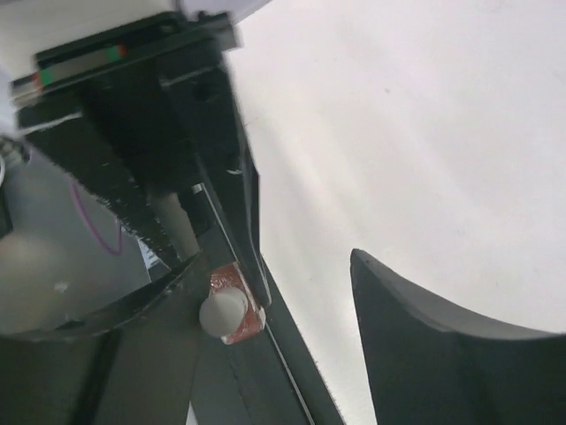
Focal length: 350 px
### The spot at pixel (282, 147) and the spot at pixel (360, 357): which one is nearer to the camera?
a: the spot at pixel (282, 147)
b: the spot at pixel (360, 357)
b

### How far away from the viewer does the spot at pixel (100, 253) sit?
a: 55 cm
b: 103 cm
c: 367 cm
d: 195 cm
a

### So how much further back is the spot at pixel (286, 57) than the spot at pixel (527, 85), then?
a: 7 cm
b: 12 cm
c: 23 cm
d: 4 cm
b

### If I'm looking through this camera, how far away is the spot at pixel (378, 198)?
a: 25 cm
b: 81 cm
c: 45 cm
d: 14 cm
c

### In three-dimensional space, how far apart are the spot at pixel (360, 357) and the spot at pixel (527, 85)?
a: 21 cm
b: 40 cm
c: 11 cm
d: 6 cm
b

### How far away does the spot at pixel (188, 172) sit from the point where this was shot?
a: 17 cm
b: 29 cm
a

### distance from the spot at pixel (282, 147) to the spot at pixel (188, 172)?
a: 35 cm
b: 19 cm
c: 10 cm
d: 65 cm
a

